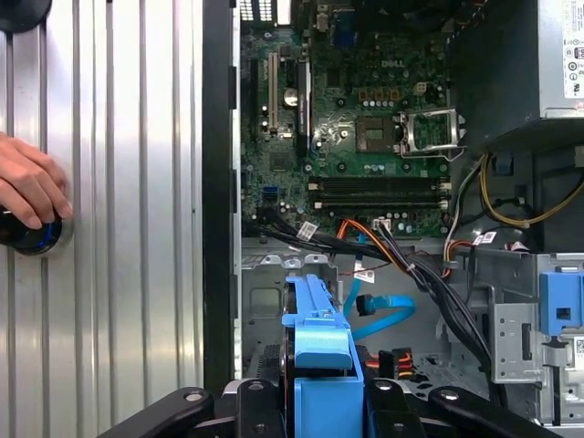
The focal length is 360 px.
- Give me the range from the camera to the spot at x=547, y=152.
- 16.0 inches
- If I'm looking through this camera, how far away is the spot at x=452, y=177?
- 16.8 inches
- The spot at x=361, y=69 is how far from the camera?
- 16.5 inches
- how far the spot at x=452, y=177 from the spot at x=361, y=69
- 6.5 inches
